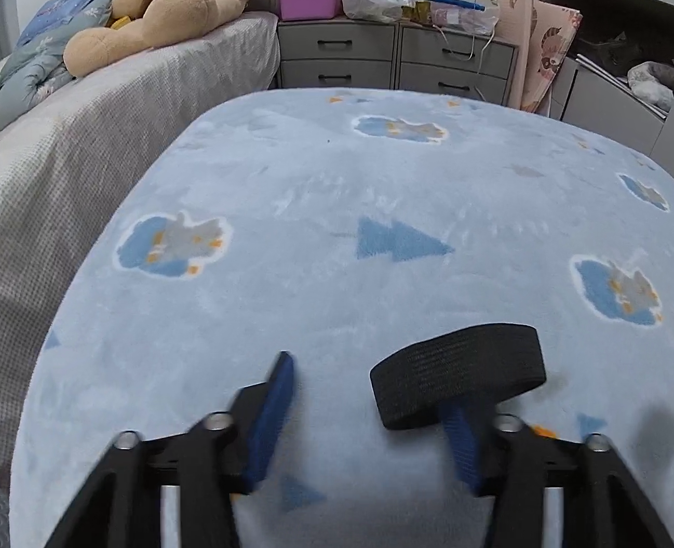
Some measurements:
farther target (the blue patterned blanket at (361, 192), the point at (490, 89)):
The point at (490, 89)
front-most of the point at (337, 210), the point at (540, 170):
The point at (337, 210)
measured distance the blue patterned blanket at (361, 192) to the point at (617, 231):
21 cm
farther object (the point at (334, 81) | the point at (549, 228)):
The point at (334, 81)
